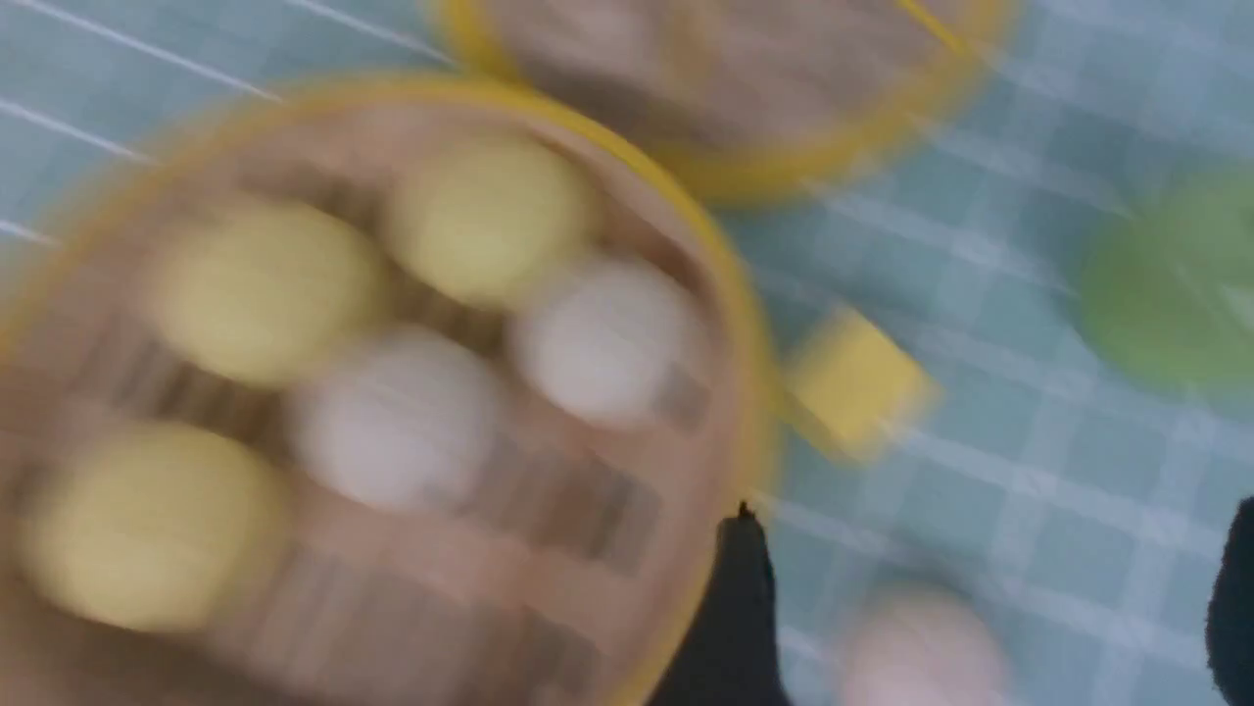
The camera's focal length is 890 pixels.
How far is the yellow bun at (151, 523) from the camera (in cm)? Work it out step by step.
Physical span ≈ 5.1 cm
Opposite edges: (87, 451), (221, 602)
Apparent span = sqrt((221 - 87)^2 + (602 - 451)^2) = 202 px
Distance = focal length * physical span / apparent span = 890 * 5.1 / 202 = 22.5 cm
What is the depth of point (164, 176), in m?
0.257
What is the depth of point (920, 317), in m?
0.309
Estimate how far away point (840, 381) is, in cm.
27.6
